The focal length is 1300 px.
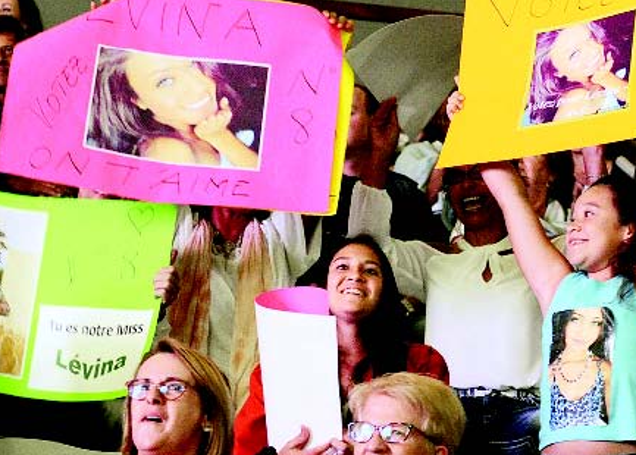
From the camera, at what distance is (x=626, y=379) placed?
2.45 m

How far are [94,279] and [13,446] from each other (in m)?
0.41

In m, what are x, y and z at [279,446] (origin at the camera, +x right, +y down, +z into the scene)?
(-0.08, 0.44, 2.64)

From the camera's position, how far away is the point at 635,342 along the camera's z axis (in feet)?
8.12

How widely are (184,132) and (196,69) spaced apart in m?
0.16

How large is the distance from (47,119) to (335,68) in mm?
686

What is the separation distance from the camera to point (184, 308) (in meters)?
3.13

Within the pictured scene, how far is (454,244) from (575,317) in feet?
2.86

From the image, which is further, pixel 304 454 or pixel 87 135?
pixel 87 135

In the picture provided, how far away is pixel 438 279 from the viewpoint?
3.18m

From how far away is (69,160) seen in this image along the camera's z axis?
3.01m

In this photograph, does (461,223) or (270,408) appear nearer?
(270,408)

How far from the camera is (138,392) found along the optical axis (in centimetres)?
241

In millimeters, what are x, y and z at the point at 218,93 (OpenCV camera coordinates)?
(-235, -316, 3066)

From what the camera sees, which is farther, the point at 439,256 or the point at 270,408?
the point at 439,256

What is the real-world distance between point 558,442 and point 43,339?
1171 mm

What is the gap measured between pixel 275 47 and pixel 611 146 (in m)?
1.21

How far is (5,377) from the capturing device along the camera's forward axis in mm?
2902

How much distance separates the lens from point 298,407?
2650 millimetres

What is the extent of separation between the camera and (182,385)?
7.93 ft

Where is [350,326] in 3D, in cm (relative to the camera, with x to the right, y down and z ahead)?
(7, 21, 278)
